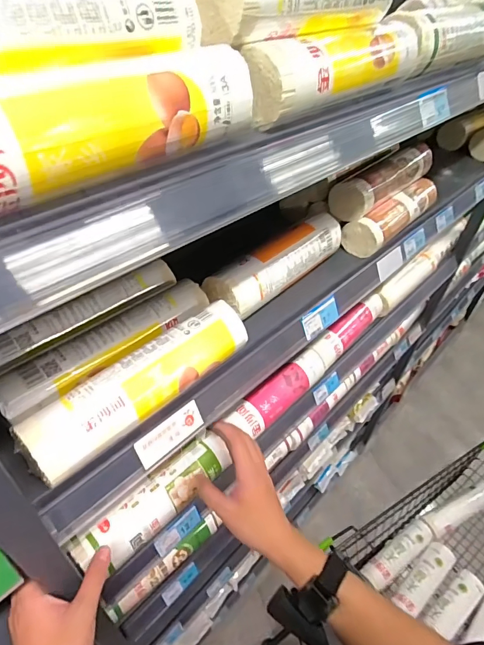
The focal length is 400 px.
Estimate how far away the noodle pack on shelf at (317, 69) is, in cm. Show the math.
Edge pixels: (251, 88), (417, 56)
Real span ≈ 15.8 cm
Span in the image = √((417 - 251)² + (88 - 56)²) = 169 px
Distance = focal length · real span / span in the image = 400 · 15.8 / 169 = 37.4 cm
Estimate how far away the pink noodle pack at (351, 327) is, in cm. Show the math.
Edge pixels: (319, 357), (380, 297)
Real span ≈ 17.3 cm
Span in the image = √((380 - 319)² + (357 - 297)²) = 86 px
Distance = focal length · real span / span in the image = 400 · 17.3 / 86 = 80.5 cm
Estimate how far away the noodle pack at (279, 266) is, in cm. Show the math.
Edge pixels: (210, 302), (340, 226)
Real span ≈ 20.8 cm
Span in the image = √((340 - 210)² + (302 - 226)²) = 151 px
Distance = focal length · real span / span in the image = 400 · 20.8 / 151 = 55.1 cm
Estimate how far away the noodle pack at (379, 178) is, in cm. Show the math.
Edge pixels: (328, 211), (432, 157)
Real span ≈ 19.6 cm
Span in the image = √((432 - 328)² + (211 - 157)²) = 117 px
Distance = focal length · real span / span in the image = 400 · 19.6 / 117 = 67.0 cm
